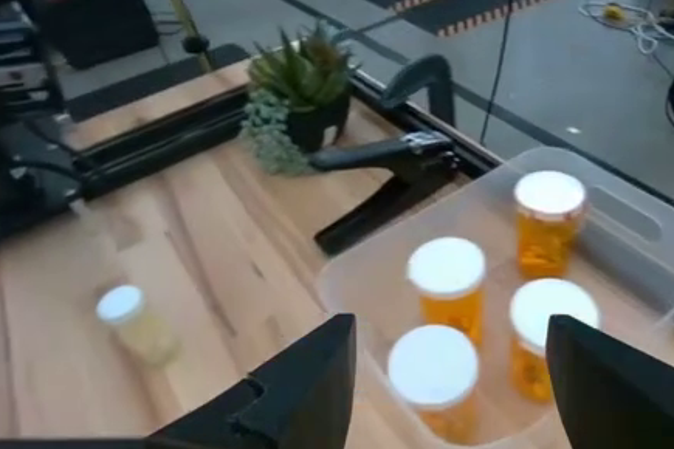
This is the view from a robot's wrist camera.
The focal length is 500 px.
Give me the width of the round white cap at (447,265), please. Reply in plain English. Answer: 44 mm or so.
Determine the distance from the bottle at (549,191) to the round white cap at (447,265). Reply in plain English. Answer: It comes to 95 mm.
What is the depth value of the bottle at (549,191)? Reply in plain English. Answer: 333 mm.
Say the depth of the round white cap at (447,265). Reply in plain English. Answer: About 291 mm from the camera.
